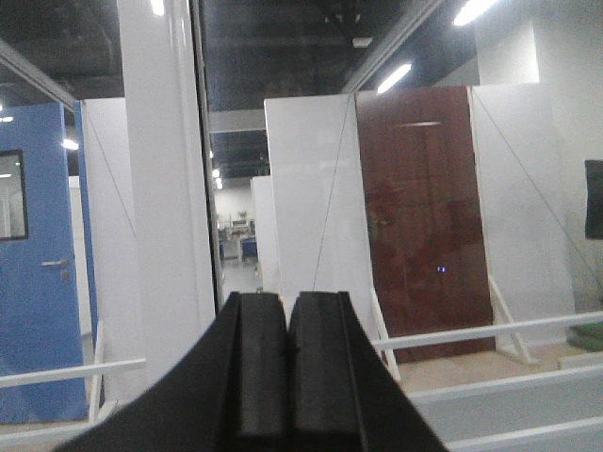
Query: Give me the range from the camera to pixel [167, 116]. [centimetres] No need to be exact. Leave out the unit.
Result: 46
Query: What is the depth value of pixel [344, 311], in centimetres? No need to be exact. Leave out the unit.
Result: 10
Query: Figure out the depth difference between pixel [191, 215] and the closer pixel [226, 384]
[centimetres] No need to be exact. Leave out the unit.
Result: 38
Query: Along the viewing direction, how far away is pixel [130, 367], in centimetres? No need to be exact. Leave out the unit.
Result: 50
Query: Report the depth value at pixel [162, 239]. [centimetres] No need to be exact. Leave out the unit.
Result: 46
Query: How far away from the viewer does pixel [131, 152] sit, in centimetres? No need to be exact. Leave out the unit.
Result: 45
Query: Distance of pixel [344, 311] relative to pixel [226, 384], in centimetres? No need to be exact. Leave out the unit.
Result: 3
